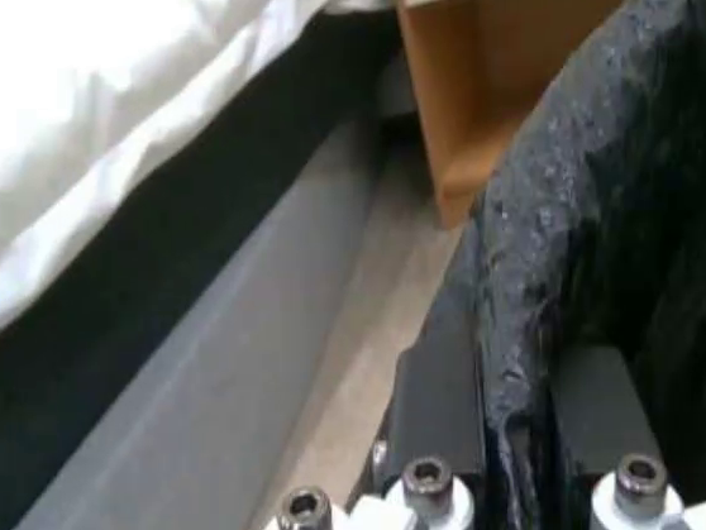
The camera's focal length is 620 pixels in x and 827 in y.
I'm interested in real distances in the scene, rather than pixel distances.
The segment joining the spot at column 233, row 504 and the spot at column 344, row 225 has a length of 16.7 inches.
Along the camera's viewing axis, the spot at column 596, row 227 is 4.8 inches out.
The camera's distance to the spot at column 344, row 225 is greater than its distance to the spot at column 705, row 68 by 33.7 inches.
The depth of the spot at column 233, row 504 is 26.2 inches.
